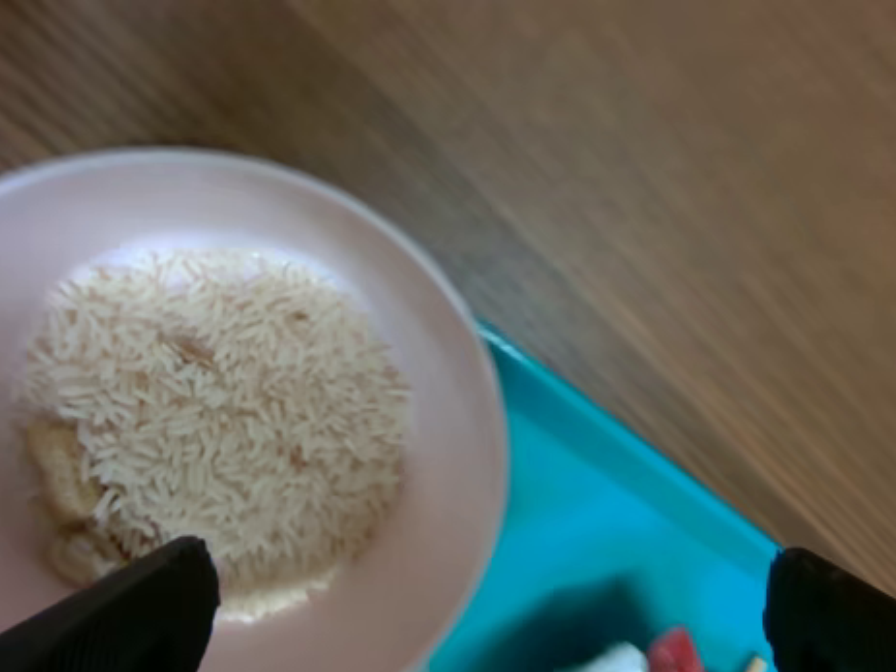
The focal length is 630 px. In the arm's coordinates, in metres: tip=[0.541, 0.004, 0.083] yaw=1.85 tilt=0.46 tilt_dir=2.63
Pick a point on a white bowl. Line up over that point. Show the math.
White bowl: pixel (343, 640)
Spot straight below the gripper: (402, 451)
Error right in the image ≈ -0.016 m
Error up in the image ≈ -0.042 m
Image right, in the arm's axes = (cos(yaw), sin(yaw)) = (cos(1.85), sin(1.85)) = (-0.276, 0.961)
Image up, in the arm's axes = (-sin(yaw), cos(yaw)) = (-0.961, -0.276)
Move = error right * image right + error up * image up = -0.016 * (-0.276, 0.961) + (-0.042) * (-0.961, -0.276) = (0.045, -0.004) m
Goal = tip + move = (0.541, 0.004) + (0.045, -0.004) = (0.586, 0.000) m
Length of the move = sqrt(0.045^2 + (-0.004)^2) = 0.045 m
Already lined up (within 0.02 m)? 0.045 >= 0.02, so no
